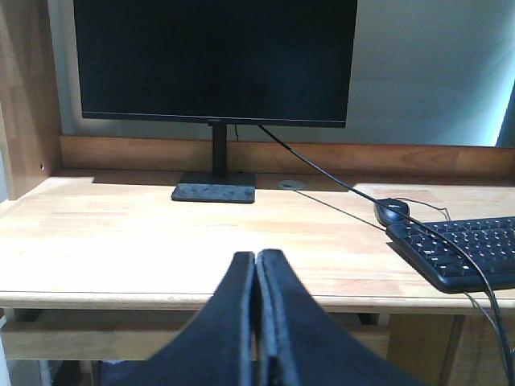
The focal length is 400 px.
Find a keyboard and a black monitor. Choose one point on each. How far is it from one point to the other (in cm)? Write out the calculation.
Keyboard: pixel (482, 242), depth ~ 62.5 cm
Black monitor: pixel (213, 59), depth ~ 77.3 cm
Gap in the image plane ~ 54.5 cm
Depth gap = 77.3 - 62.5 = 14.8 cm
Straight-line distance = sqrt(gap in the image plane**2 + depth gap**2) = sqrt(54.5**2 + 14.8**2) = 56.5 cm
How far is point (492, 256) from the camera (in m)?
0.589
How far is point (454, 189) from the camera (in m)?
0.949
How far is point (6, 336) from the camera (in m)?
0.552
